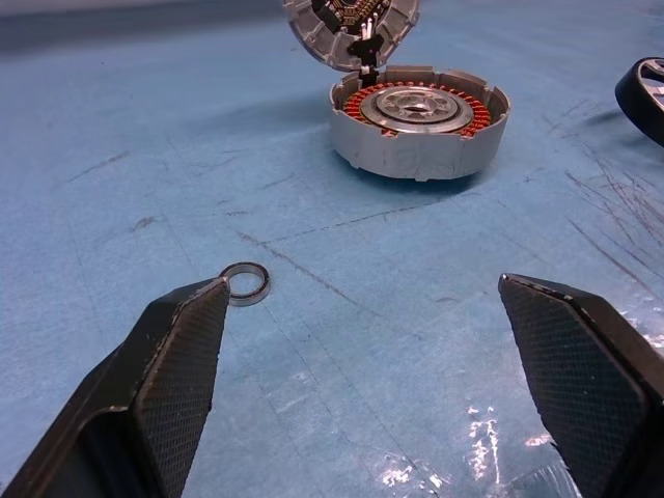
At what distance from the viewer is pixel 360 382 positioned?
132 mm

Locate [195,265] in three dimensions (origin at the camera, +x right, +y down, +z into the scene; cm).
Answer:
(-5.6, 0.5, 16.9)

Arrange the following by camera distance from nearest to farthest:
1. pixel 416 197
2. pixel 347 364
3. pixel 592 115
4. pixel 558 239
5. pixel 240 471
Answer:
pixel 240 471 → pixel 347 364 → pixel 558 239 → pixel 416 197 → pixel 592 115

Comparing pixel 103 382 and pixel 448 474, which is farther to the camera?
pixel 448 474

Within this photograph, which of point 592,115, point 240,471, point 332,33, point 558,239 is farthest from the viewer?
point 592,115

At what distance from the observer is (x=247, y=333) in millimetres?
145

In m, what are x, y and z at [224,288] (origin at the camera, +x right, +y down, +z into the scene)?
(-0.026, 0.009, 0.102)

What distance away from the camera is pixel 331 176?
0.710 feet

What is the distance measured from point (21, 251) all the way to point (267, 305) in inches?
4.49

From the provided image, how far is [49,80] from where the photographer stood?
316 mm

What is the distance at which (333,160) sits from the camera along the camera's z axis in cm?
22.9

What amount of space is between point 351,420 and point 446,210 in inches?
4.49

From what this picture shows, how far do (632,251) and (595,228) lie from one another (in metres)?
0.018

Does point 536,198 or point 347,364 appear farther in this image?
point 536,198

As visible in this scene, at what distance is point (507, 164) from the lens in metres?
0.224

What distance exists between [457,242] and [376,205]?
4.2 centimetres

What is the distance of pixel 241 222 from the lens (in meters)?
0.189

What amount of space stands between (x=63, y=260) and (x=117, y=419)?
5.57 inches

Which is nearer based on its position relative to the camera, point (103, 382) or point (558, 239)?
point (103, 382)

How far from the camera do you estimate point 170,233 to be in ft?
0.601

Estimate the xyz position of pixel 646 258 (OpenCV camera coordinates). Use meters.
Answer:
(0.135, 0.002, 0.172)

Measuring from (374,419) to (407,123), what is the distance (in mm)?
141

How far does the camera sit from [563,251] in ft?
0.578
